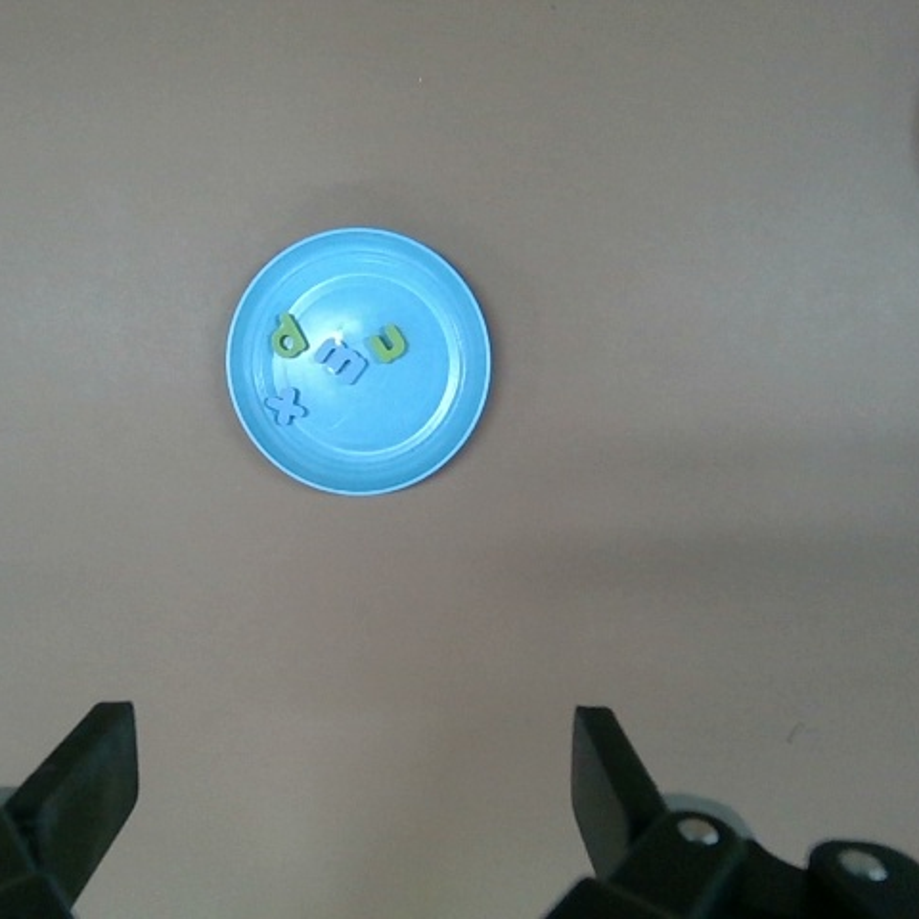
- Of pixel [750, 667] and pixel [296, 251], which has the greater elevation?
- Pixel [296, 251].
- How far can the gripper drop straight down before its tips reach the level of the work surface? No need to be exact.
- 43cm.
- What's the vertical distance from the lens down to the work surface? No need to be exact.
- 59cm.
